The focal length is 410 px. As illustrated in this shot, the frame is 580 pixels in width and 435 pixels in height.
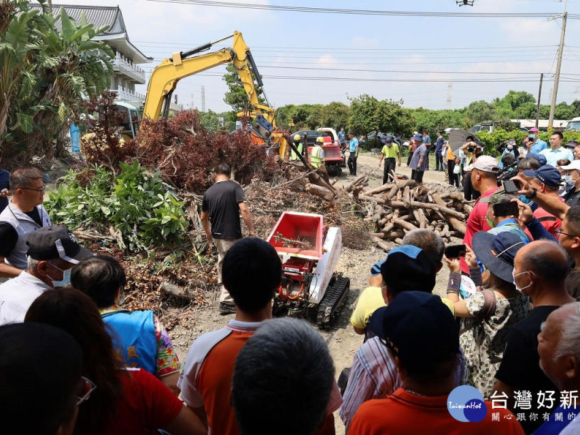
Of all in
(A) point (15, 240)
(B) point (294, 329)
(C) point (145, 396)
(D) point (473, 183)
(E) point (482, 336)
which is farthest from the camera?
(D) point (473, 183)

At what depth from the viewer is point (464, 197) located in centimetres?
1010

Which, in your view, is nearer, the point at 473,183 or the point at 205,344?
the point at 205,344

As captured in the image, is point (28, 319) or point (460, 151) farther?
point (460, 151)

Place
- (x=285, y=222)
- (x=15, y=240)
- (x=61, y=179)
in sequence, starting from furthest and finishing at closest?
(x=61, y=179) > (x=285, y=222) > (x=15, y=240)

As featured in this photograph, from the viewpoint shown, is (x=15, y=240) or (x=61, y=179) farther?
(x=61, y=179)

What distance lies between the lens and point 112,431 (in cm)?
142

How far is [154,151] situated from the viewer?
8.09 meters

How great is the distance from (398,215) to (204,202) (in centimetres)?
511

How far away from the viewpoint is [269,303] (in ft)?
6.64

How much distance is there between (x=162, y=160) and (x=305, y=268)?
14.3 ft

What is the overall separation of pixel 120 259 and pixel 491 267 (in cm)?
476

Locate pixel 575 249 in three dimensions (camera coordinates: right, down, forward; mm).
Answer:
(2025, 229, 2911)

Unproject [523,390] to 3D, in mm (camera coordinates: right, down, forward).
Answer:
(1134, 840, 1987)

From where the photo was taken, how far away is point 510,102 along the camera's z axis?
219 ft

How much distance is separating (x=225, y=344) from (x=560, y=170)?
7010 millimetres

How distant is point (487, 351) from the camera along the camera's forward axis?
2425mm

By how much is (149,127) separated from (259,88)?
4.30 m

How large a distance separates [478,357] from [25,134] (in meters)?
14.1

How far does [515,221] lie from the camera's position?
3320mm

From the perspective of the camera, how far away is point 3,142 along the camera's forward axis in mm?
11701

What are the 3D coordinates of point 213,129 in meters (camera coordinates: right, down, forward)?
(-2.00, -2.29, 10.57)

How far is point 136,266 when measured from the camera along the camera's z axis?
217 inches
